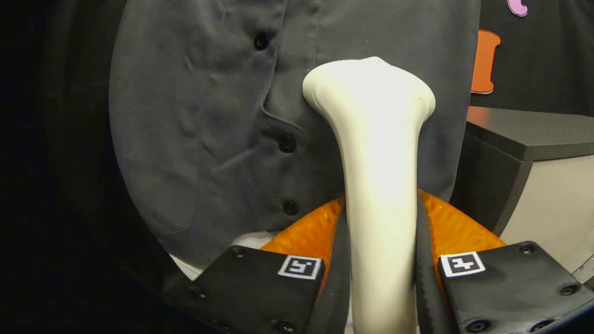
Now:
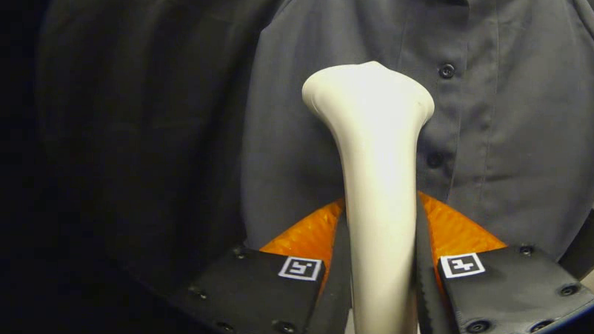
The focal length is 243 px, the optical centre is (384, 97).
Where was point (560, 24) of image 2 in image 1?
out of view
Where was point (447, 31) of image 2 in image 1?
out of view
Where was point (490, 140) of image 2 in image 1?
[320, 23]
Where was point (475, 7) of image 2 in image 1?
out of view
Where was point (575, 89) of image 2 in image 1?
out of view
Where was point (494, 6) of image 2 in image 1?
out of view
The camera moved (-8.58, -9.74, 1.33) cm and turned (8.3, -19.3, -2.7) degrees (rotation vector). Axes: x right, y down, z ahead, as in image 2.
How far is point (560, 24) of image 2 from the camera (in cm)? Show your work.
Match in image 1: out of view, so can't triangulate
Depth by eye: about 23.8 cm
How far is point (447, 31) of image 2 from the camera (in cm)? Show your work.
Match in image 1: out of view, so can't triangulate
Depth by eye: about 24.3 cm
